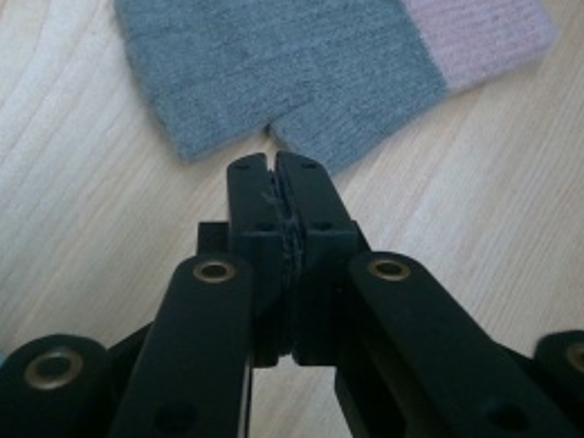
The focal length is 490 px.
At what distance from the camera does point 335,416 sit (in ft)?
0.552

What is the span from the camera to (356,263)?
0.266 feet

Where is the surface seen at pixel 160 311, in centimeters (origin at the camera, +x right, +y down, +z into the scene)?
(-1.9, 1.3, 6.8)

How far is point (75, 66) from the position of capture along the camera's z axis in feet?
0.549

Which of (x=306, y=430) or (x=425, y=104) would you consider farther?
(x=425, y=104)

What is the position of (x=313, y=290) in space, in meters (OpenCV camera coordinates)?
(0.004, 0.013, 0.088)

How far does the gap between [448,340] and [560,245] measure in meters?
0.159

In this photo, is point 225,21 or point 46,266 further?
point 225,21

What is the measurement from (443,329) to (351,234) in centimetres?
2.6

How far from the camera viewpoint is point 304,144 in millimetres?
176

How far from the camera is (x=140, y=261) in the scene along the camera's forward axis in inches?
6.35

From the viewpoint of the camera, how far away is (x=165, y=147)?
170mm

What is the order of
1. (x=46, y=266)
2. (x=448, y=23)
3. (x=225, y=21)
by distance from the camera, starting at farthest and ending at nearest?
(x=448, y=23) → (x=225, y=21) → (x=46, y=266)

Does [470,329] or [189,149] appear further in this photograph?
[189,149]

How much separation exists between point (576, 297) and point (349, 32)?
134 millimetres

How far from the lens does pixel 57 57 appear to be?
6.54 inches

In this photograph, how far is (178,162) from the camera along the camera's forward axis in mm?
170

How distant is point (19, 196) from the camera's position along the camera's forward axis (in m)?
0.155

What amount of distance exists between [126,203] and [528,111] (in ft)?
0.538

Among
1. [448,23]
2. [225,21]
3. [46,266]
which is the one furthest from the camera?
[448,23]

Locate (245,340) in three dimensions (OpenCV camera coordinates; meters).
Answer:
(-0.006, 0.016, 0.064)

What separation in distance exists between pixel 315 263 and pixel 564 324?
0.148 meters

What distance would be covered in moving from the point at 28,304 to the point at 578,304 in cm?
19.9
